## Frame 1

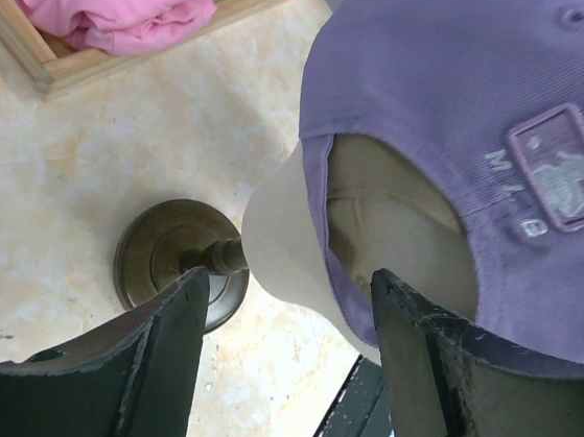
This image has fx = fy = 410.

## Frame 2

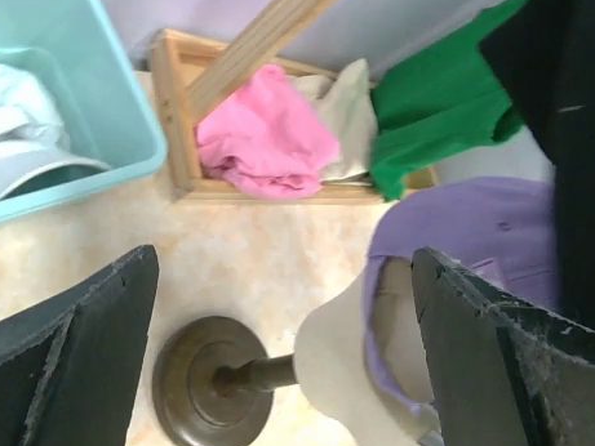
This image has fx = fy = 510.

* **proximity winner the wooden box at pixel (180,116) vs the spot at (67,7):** spot at (67,7)
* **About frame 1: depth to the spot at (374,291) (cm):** 14.3
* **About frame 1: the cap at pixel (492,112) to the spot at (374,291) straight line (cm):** 7.2
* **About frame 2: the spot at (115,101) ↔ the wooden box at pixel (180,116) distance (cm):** 13.7
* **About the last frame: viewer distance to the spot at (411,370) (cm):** 29.9
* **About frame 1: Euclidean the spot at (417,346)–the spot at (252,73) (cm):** 55.3
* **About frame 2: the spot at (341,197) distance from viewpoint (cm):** 81.5
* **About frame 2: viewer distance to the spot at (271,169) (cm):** 66.2
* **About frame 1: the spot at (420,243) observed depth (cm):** 15.4
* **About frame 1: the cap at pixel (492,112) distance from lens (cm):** 13.5
